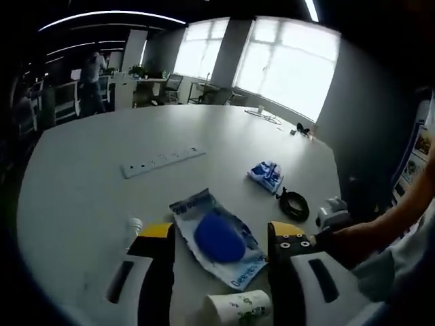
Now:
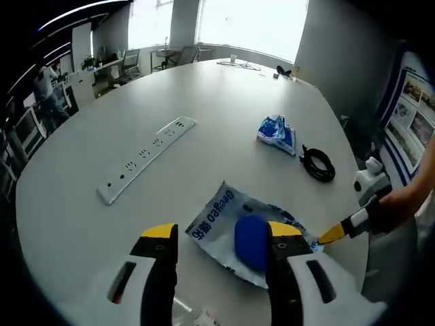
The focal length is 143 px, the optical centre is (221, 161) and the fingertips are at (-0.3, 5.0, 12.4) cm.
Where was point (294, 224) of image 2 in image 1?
[249, 236]
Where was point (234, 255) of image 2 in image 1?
[192, 235]
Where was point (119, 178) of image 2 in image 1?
[140, 166]
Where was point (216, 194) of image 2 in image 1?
[199, 193]
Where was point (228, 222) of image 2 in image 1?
[199, 214]
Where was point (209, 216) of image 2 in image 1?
[189, 204]
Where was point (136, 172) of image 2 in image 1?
[154, 167]
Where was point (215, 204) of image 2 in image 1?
[196, 199]
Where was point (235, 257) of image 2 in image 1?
[193, 236]
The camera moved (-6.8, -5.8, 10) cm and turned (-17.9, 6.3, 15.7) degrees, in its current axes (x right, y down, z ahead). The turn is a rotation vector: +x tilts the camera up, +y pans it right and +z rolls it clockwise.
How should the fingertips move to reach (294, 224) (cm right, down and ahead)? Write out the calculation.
Match in image 1: (249, 236)
Lens distortion: too large to triangulate
Estimated depth ≈ 20.4 cm
Right of the camera ≈ 12.4 cm
Down from the camera ≈ 10.8 cm
Offset = (right, down, depth) - fingertips = (12.4, 10.8, 20.4) - (-0.3, 5.0, 12.4) = (12.7, 5.8, 8.0) cm
Between the fingers? no
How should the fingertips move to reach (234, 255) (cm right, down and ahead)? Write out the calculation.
Match in image 1: (192, 235)
Lens distortion: too large to triangulate
Estimated depth ≈ 16.6 cm
Right of the camera ≈ 1.7 cm
Down from the camera ≈ 13.0 cm
Offset = (right, down, depth) - fingertips = (1.7, 13.0, 16.6) - (-0.3, 5.0, 12.4) = (2.0, 8.0, 4.2) cm
Between the fingers? no
